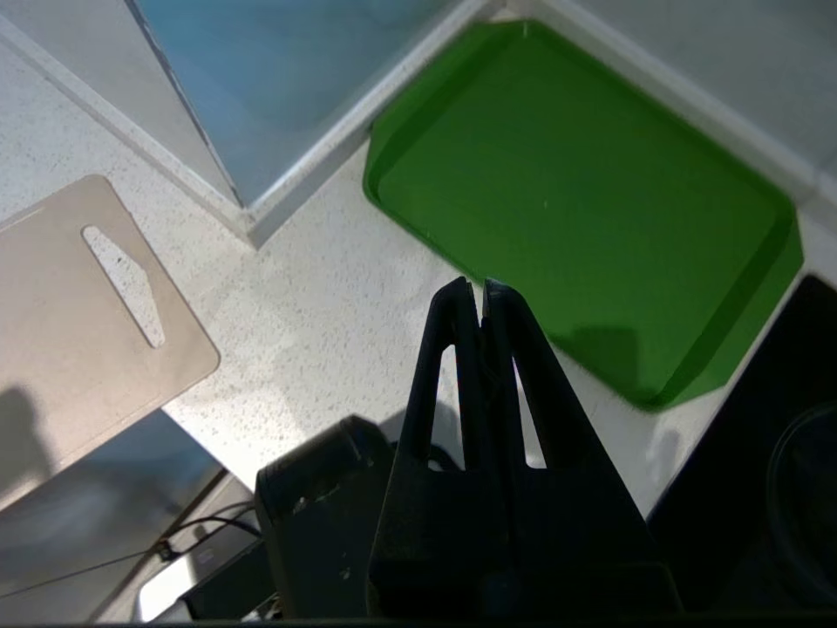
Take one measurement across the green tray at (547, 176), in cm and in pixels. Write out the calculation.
Real span ≈ 43.1 cm
Edges: (417, 79), (756, 334)
Span in pixels = √((756 − 417)² + (334 − 79)²) = 424 px
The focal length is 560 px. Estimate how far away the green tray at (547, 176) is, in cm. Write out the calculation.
Depth = focal length × real span / span in pixels = 560 × 43.1 / 424 = 56.9 cm
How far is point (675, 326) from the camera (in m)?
0.53
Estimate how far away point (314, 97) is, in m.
0.50
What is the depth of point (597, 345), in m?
0.53
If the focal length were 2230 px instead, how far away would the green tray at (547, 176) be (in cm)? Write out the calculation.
Depth = focal length × real span / span in pixels = 2230 × 43.1 / 424 = 226.7 cm
